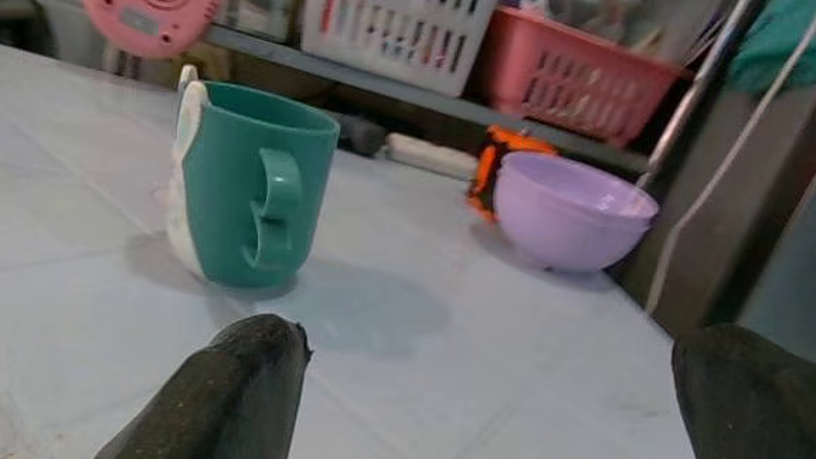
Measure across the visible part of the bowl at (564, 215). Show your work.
Actual size: about 13.3 cm
Edge pixels: (495, 192), (639, 240)
Size in the image = sqrt((639 - 495)^2 + (240 - 192)^2) = 152 px
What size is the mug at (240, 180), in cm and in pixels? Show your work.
Actual size: about 11.0 cm
Edge pixels: (215, 282), (263, 92)
Size in the image = sqrt((263 - 215)^2 + (282 - 92)^2) = 196 px
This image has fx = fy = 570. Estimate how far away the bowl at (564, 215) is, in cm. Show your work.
Depth = focal length * actual size / size in the image = 570 * 13.3 / 152 = 49.9 cm
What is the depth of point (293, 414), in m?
0.098
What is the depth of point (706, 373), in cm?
8.8
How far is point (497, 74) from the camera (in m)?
0.753
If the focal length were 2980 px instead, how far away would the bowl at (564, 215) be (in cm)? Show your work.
Depth = focal length * actual size / size in the image = 2980 * 13.3 / 152 = 260.8 cm
